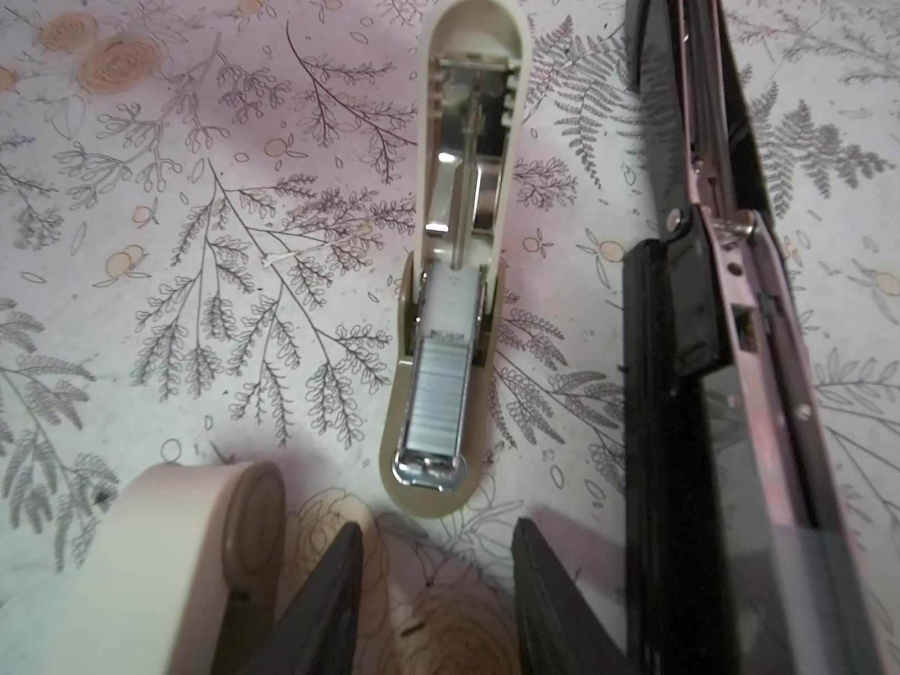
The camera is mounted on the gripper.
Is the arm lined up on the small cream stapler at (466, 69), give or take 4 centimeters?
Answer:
No.
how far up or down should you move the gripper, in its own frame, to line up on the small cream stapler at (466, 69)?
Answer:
Up 9.7 centimeters.
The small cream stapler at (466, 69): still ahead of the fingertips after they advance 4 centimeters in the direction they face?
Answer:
No.
